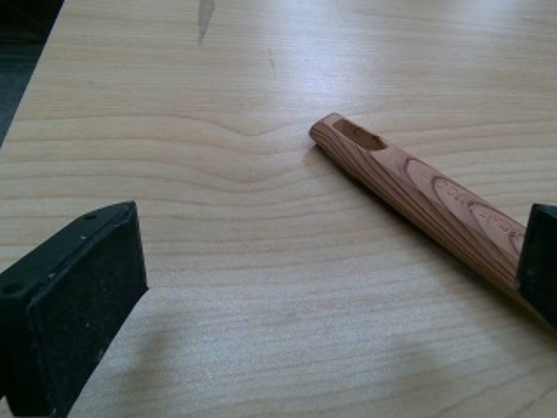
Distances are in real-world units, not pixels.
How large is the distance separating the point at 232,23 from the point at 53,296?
186mm

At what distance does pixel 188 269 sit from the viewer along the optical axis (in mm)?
121

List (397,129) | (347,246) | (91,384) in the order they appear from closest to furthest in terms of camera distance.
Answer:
(91,384)
(347,246)
(397,129)

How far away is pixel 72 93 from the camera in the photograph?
0.535 feet

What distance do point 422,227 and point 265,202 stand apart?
56 mm

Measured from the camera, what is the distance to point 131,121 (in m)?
0.156

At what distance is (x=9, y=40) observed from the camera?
1.145m

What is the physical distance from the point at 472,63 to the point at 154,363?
21.2 centimetres

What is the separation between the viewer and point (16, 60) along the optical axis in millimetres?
1095

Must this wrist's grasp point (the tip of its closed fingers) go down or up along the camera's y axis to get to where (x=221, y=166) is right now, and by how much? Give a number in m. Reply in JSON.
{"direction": "up", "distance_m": 0.018}

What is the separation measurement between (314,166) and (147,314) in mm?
81

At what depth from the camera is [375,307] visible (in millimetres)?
118

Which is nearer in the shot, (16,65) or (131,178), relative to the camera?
(131,178)

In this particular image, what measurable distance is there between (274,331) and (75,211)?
0.078 metres

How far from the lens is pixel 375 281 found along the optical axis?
0.404ft

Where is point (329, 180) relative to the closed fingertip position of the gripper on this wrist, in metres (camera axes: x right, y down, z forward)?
(0.006, -0.013, 0.035)

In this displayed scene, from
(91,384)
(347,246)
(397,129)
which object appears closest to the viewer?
(91,384)

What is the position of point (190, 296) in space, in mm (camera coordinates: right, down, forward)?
(-27, 27, 116)

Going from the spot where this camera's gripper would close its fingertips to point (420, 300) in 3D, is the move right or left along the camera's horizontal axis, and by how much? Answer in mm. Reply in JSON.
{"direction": "right", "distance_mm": 32}

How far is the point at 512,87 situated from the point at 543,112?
0.068ft

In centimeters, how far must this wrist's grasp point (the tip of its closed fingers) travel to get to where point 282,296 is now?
2.9

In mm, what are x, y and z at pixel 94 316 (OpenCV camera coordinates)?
(-34, 20, 70)

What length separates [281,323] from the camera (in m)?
0.113

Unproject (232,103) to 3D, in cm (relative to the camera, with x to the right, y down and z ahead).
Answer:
(-2.0, -4.6, 16.8)

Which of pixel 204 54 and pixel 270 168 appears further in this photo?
pixel 204 54

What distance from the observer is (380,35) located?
0.695ft

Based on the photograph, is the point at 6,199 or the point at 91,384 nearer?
the point at 91,384
